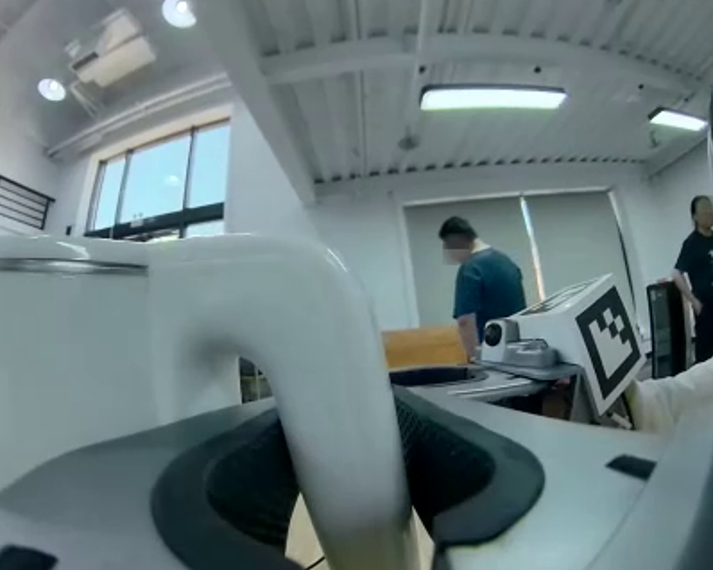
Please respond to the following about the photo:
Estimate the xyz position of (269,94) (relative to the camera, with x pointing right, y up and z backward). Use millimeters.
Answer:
(-567, 1339, -1556)

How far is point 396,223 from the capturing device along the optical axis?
346.6cm

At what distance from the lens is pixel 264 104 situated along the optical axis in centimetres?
162.1

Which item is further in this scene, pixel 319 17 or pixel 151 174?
pixel 151 174

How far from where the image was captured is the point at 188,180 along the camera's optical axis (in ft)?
12.04

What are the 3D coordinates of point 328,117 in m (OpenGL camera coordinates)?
(-0.214, 1.552, -2.232)

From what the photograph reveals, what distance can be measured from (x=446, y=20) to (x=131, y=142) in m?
5.54

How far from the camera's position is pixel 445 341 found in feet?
10.17

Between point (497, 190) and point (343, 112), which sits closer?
point (343, 112)

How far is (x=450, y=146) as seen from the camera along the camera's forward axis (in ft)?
9.57

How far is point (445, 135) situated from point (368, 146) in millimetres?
858

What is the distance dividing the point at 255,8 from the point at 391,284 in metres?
3.03

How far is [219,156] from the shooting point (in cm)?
371.4

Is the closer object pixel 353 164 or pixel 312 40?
pixel 312 40

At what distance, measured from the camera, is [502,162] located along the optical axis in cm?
336.7

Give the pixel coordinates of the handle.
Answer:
(326,411)

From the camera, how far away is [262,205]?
3388mm

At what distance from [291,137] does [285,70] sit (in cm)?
70.6
